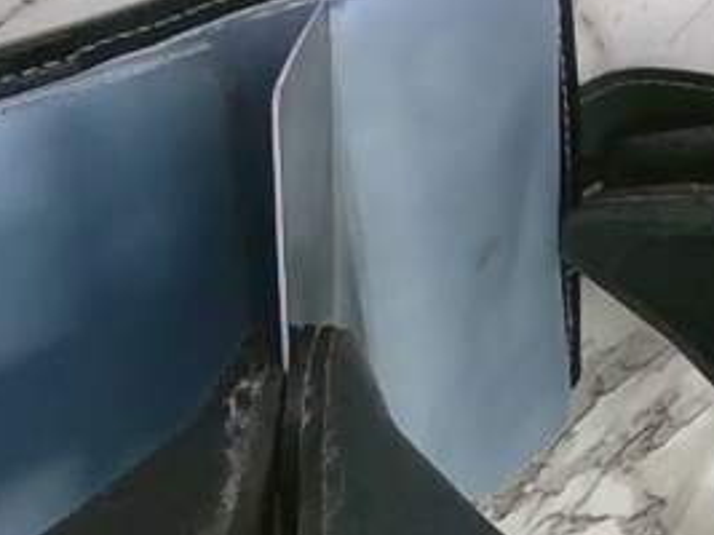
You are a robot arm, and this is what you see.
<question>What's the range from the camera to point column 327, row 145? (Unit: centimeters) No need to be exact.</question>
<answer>around 17 cm</answer>
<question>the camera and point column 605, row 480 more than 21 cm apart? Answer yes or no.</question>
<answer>yes</answer>
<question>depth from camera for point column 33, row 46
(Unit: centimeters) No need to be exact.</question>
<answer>around 14 cm</answer>
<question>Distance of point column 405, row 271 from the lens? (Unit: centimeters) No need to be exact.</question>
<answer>around 18 cm</answer>
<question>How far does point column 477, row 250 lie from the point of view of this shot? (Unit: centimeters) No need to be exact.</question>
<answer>around 20 cm</answer>
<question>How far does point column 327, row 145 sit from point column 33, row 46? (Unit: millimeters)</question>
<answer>around 44 mm</answer>
